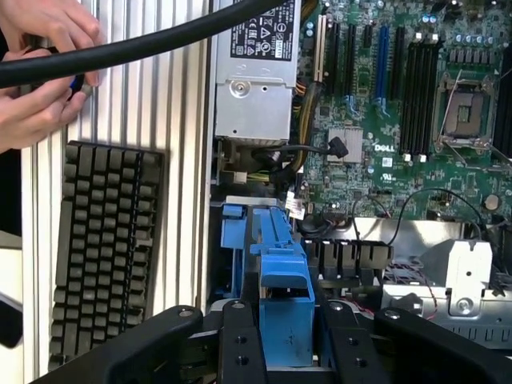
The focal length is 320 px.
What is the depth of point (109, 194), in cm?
40.5
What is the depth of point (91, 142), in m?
0.432
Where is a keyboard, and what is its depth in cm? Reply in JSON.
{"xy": [110, 220], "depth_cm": 40.7}
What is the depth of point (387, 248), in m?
0.352
